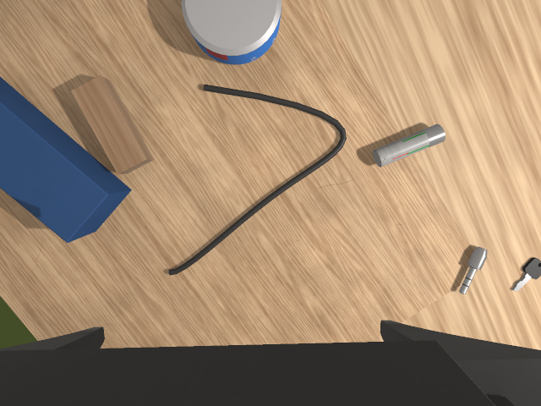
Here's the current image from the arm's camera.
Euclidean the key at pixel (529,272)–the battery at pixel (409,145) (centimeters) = 19
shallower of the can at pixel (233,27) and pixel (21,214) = can at pixel (233,27)
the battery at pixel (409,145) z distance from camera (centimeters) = 30
